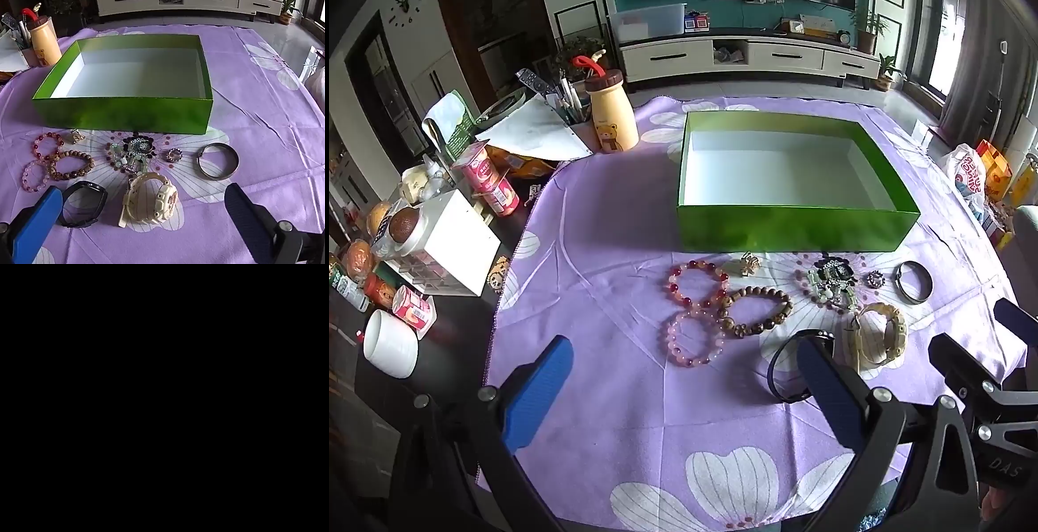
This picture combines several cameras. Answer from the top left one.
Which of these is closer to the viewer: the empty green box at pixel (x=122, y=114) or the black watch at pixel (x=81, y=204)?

black watch

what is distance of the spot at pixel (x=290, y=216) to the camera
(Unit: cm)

21.0

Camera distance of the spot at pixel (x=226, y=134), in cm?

30.0

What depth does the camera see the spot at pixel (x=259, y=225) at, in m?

0.071

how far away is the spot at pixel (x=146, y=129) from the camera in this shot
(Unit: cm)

29.8

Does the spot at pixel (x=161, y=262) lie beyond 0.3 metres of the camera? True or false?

False.

